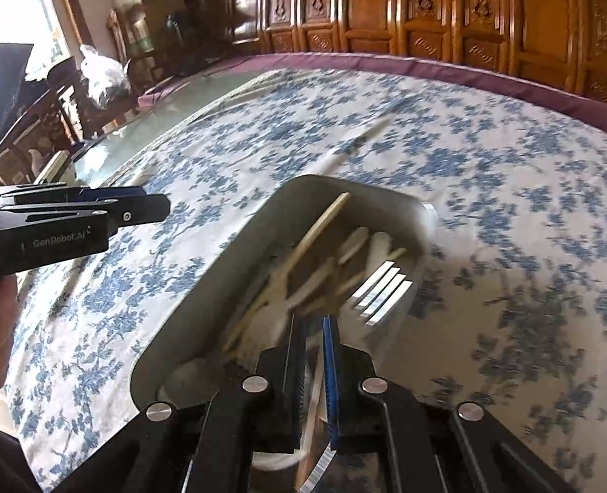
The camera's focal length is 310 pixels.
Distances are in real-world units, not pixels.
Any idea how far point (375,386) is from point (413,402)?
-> 0.012 m
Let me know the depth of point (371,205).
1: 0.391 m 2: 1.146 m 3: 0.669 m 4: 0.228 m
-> 4
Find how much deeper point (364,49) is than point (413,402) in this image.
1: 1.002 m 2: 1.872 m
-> 1
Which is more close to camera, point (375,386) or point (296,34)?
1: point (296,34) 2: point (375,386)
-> 2
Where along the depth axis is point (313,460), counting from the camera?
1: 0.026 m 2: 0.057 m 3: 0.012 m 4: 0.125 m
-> 4
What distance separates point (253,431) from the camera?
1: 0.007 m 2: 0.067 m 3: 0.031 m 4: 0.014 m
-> 2
